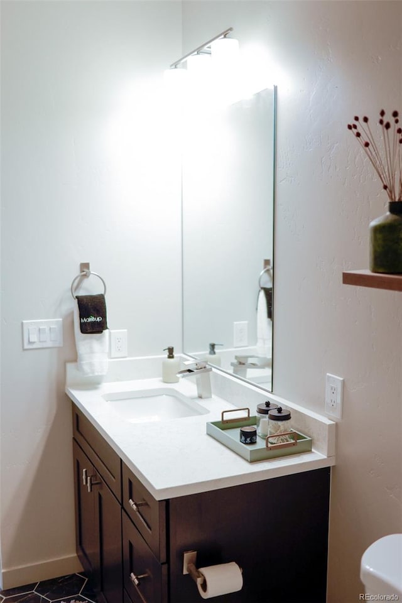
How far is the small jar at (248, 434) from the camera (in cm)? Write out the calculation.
Edges: (248, 426), (248, 444)
True size ≈ 5.5 cm
Apparent size = 444 − 426 = 18 px
Focal length ≈ 590 px
Depth = focal length × true size / apparent size = 590 × 5.5 / 18 = 180.3 cm
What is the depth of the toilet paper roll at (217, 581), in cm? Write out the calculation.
Edges: (196, 584), (242, 575)
True size ≈ 12.3 cm
Apparent size = √((242 − 196)² + (584 − 575)²) = 47 px
Depth = focal length × true size / apparent size = 590 × 12.3 / 47 = 154.4 cm
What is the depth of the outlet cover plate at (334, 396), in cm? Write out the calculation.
Edges: (335, 375), (333, 419)
True size ≈ 12.8 cm
Apparent size = √((335 − 333)² + (419 − 375)²) = 44 px
Depth = focal length × true size / apparent size = 590 × 12.8 / 44 = 171.6 cm
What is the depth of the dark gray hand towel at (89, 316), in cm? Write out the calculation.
Edges: (91, 294), (91, 334)
True size ≈ 16.8 cm
Apparent size = 334 − 294 = 40 px
Depth = focal length × true size / apparent size = 590 × 16.8 / 40 = 247.8 cm
